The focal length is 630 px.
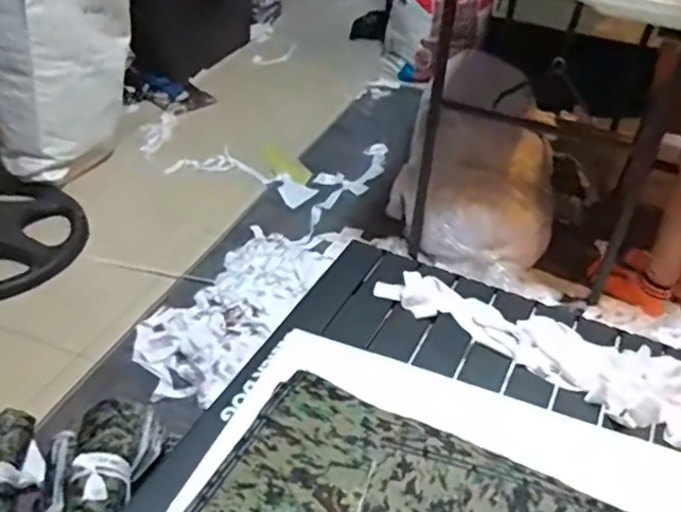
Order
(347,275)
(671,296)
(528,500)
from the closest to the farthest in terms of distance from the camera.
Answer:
1. (528,500)
2. (347,275)
3. (671,296)

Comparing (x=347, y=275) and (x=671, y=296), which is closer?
(x=347, y=275)

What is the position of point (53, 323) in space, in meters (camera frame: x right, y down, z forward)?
(-0.649, 0.157, 1.492)

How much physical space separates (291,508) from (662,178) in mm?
1388

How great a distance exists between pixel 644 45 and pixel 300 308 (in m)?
1.952

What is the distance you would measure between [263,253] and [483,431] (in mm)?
1072

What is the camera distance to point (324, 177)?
2047 millimetres

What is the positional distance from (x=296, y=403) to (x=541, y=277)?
1.131 m

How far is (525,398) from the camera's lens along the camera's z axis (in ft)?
2.460

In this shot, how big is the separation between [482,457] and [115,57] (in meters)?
1.719

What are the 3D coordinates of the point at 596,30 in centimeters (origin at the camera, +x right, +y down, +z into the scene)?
(92.1, -80.3, 225.1)

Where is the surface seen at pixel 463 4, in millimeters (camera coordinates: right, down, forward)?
(502, -1011, 2593)

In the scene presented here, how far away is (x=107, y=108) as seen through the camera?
200.6 centimetres

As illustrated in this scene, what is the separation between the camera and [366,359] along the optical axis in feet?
2.577

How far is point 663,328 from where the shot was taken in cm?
143.3

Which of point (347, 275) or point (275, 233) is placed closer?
point (347, 275)

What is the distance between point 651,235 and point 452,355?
103.9 cm

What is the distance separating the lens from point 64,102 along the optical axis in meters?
1.858

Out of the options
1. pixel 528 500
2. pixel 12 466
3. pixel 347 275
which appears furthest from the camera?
pixel 12 466

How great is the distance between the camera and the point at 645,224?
5.240ft

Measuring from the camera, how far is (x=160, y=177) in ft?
6.859

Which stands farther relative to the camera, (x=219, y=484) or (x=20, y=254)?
(x=20, y=254)

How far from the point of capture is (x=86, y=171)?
2077mm
